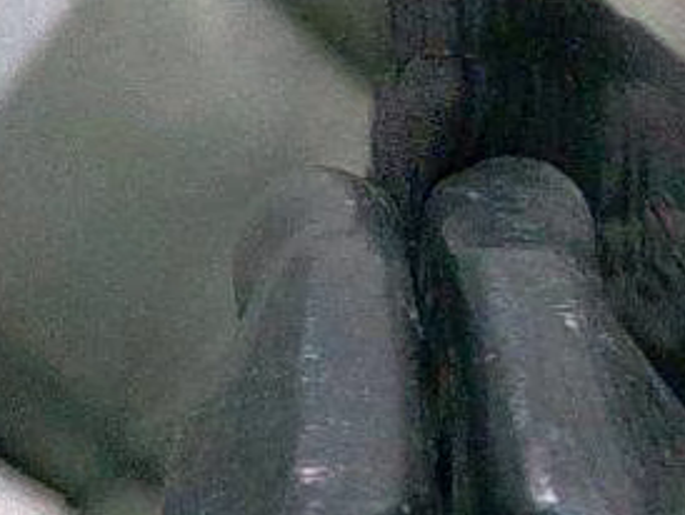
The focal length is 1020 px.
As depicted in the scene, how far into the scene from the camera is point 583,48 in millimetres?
104

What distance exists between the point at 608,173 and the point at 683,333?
18mm

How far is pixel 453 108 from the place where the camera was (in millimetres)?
98

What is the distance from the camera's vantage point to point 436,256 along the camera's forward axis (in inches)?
3.07

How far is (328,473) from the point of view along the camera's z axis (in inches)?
2.28

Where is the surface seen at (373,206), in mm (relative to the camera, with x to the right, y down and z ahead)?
(3, -4, 82)

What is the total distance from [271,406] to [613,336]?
0.02m

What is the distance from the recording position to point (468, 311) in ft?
0.23

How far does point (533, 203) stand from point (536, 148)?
0.84 inches

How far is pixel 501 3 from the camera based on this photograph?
0.332 feet

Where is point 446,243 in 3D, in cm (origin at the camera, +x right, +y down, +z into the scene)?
(0.8, -0.1, 7.7)

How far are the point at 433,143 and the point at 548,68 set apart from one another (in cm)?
1.7

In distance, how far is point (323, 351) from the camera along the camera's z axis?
0.06 meters

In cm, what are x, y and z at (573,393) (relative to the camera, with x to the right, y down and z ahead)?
(1.4, 0.8, 6.2)

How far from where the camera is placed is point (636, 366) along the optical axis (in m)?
0.07

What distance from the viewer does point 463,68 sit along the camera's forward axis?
0.10 metres
